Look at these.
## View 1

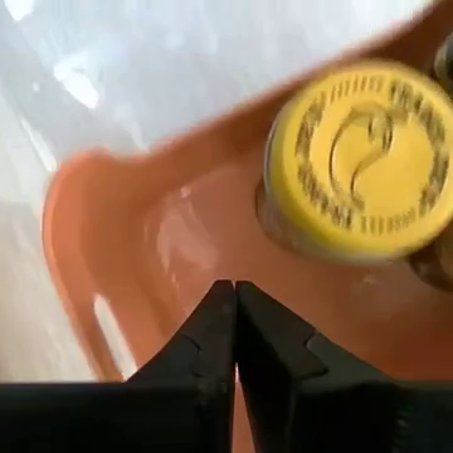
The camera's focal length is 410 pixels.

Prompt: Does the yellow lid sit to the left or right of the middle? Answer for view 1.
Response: right

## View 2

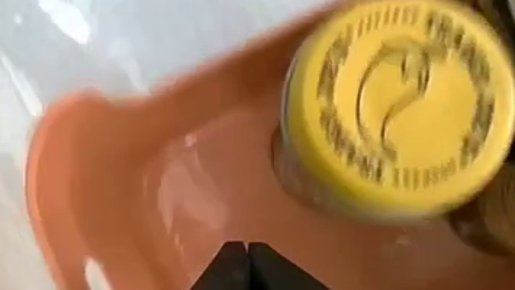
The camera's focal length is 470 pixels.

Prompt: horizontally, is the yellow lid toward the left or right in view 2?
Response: right

